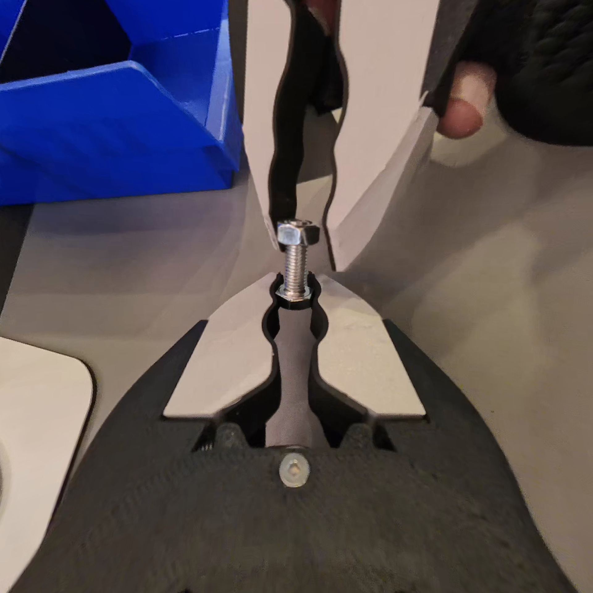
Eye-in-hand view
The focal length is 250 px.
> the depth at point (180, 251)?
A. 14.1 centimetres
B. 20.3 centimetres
B.
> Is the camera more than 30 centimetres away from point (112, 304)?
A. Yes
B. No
B.
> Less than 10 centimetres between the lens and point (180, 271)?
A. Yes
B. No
B.
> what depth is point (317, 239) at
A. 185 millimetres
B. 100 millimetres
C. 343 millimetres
B.
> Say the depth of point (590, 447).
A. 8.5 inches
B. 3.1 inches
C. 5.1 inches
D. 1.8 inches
C.
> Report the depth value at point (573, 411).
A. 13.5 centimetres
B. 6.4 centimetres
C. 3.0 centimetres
A.
